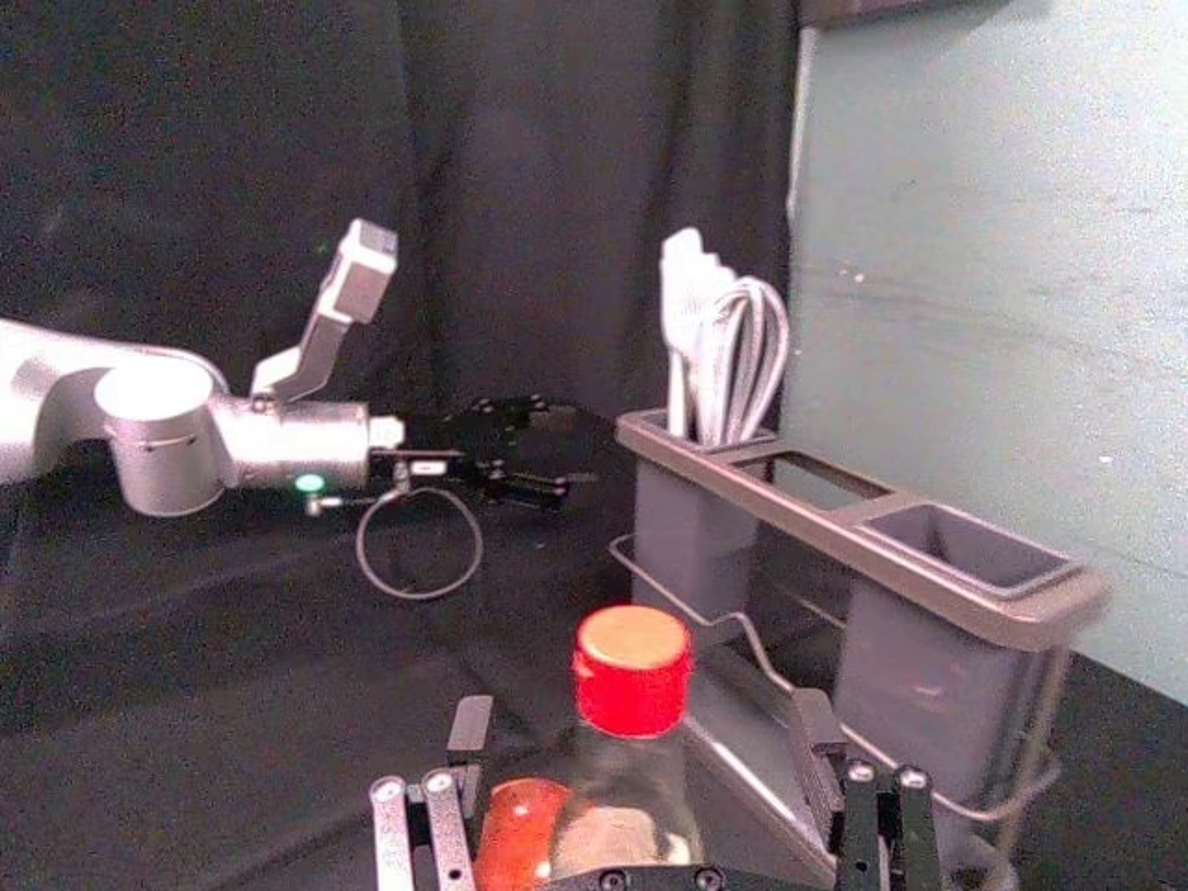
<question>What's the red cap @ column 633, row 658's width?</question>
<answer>about 3.0 centimeters</answer>
